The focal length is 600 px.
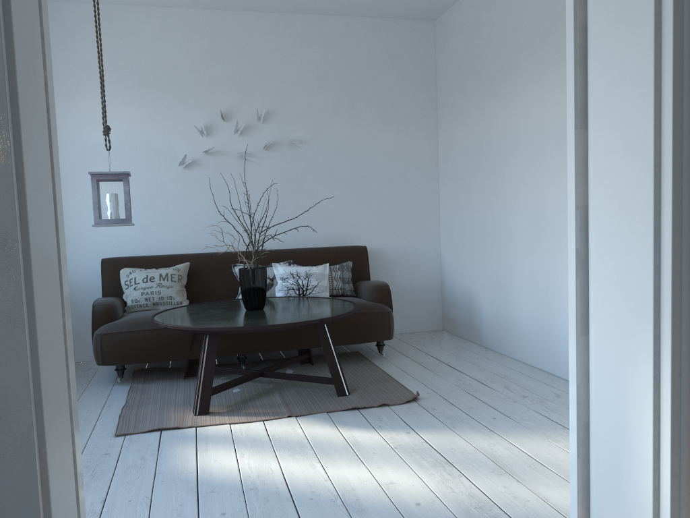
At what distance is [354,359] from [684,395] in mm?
3276

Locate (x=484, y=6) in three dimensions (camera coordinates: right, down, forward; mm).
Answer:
(1050, -1977, 4485)

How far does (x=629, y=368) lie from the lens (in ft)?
4.77

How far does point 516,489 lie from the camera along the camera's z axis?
2281 millimetres

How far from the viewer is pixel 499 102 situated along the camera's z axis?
14.3 feet

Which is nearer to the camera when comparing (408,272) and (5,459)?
(5,459)

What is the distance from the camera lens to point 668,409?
4.46 ft

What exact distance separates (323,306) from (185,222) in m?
1.70

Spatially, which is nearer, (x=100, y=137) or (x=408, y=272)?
(x=100, y=137)

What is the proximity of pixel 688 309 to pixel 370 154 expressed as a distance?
13.6ft

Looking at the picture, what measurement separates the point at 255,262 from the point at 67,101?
7.22 ft

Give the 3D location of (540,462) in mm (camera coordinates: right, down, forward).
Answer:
(825, 813, 2526)

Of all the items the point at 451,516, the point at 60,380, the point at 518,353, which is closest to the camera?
the point at 60,380

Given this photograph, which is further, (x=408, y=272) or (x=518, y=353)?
(x=408, y=272)

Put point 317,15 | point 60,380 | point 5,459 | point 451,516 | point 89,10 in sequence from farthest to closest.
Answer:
point 317,15, point 89,10, point 451,516, point 60,380, point 5,459

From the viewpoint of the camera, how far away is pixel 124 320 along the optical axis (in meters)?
4.05

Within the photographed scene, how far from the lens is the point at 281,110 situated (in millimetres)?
5076

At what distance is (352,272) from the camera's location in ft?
16.5

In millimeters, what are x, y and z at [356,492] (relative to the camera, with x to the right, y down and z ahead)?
(46, 859, 2306)

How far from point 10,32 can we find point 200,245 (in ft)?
13.2

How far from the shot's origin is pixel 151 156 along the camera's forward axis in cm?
483

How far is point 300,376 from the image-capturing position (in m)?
3.71

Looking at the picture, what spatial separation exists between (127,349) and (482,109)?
10.3 ft
